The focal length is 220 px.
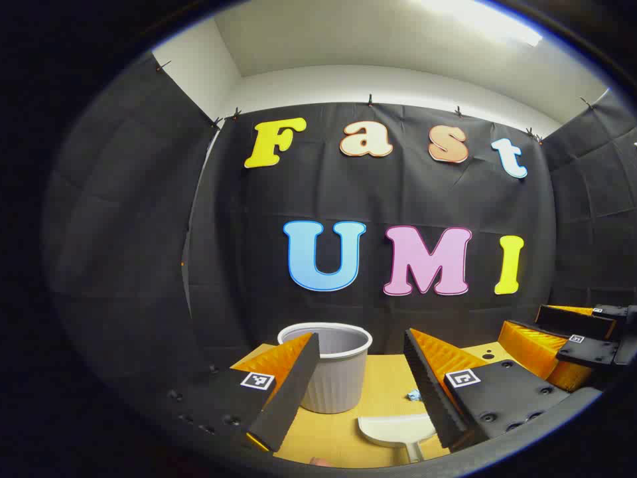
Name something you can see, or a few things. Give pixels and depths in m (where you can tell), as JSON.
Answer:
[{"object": "grey bin", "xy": [331, 378], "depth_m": 0.360}, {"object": "trash", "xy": [414, 396], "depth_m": 0.398}, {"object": "dustpan", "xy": [397, 428]}]

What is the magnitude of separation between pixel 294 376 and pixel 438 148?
1055 mm

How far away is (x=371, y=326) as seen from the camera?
768mm

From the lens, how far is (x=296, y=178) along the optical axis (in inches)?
35.72

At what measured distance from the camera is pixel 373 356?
0.753 metres

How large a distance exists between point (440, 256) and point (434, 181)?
36.7 centimetres

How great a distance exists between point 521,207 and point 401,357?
3.192 ft

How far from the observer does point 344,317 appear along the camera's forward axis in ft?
2.602

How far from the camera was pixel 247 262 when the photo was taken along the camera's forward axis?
0.894 m

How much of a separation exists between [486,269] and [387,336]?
20.95 inches

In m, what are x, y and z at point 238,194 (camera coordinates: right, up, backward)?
(-0.392, 0.241, -0.956)

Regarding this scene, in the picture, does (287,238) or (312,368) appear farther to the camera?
(287,238)

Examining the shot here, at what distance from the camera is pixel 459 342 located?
2.190 ft

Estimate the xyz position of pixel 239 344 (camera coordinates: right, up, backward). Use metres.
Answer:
(-0.403, -0.558, -0.849)

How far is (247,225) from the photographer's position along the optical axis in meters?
0.919

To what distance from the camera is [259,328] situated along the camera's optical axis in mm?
849

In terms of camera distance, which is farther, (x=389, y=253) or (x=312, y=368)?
(x=389, y=253)
